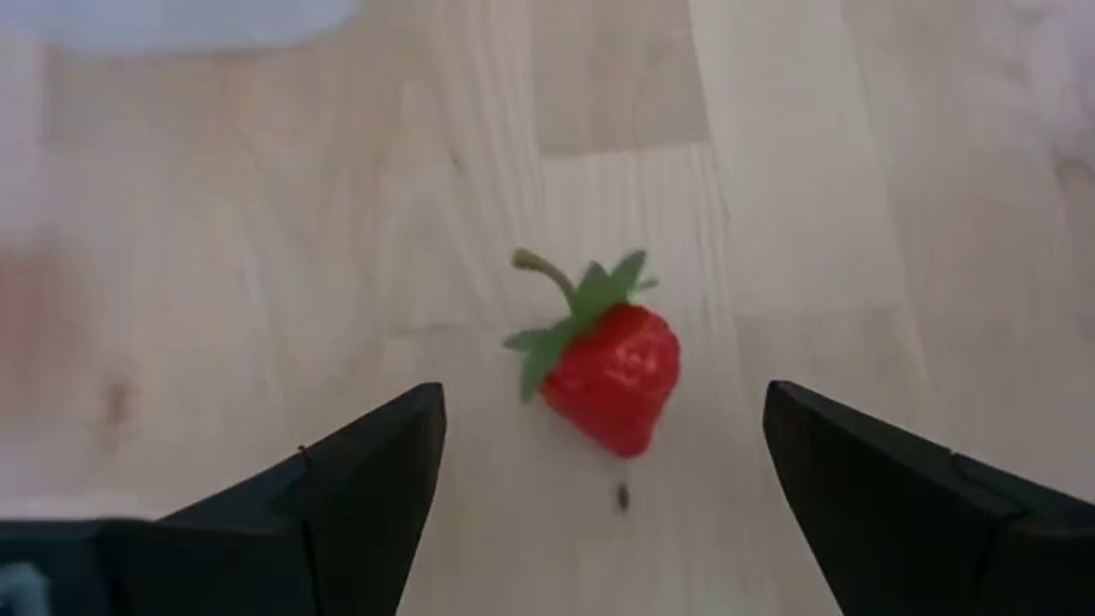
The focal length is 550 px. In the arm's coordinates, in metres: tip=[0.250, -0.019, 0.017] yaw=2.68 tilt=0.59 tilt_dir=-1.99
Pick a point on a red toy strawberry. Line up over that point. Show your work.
Red toy strawberry: at (603, 360)
Where the gripper would land: (600, 407)
Offset right in the image: about 0.000 m
Offset up in the image: about 0.010 m
Image right, in the arm's axes = (cos(yaw), sin(yaw)) = (cos(2.68), sin(2.68)) = (-0.895, 0.445)
Image up, in the arm's axes = (-sin(yaw), cos(yaw)) = (-0.445, -0.895)
Move = offset right * image right + offset up * image up = 0.000 * (-0.895, 0.445) + 0.010 * (-0.445, -0.895) = (-0.004, -0.009) m
Target = tip + move = (0.250, -0.019) + (-0.004, -0.009) = (0.246, -0.028) m
Distance to move = sqrt((-0.004)^2 + (-0.009)^2) = 0.010 m
Lined up before the move (within 0.02 m)? 0.010 < 0.02, so yes
